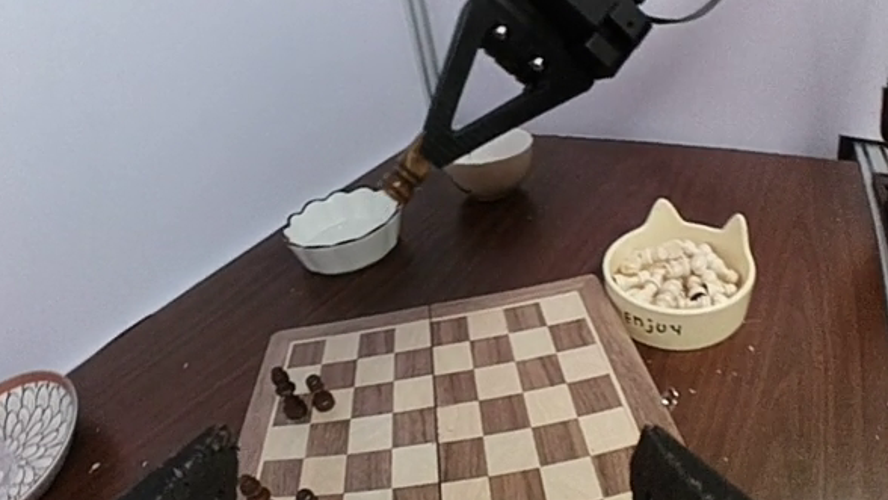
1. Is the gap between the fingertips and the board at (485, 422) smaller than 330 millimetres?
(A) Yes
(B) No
A
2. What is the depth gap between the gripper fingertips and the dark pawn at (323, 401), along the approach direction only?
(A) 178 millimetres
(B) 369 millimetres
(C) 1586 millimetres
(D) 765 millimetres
A
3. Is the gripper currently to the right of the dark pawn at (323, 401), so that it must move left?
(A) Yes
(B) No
A
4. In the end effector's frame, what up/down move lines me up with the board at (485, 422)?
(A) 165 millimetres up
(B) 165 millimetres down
B
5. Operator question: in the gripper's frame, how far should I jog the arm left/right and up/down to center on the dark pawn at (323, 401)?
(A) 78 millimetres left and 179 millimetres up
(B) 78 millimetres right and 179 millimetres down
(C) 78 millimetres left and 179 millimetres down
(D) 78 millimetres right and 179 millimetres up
C
